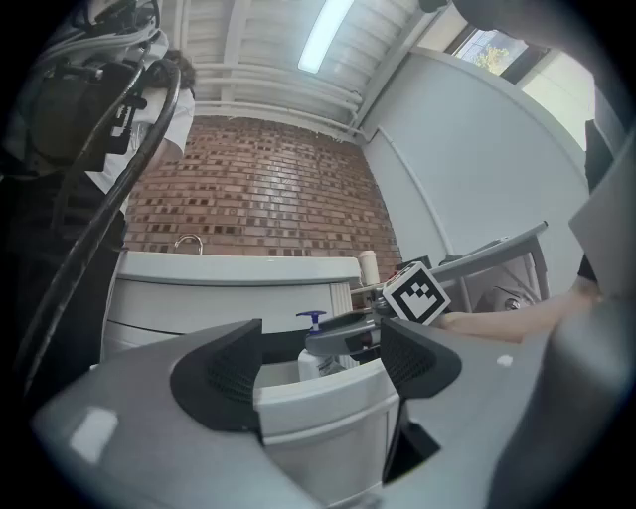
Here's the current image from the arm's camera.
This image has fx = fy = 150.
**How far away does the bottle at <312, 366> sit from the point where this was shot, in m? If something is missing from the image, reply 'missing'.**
0.174

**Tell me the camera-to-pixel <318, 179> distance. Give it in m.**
1.140

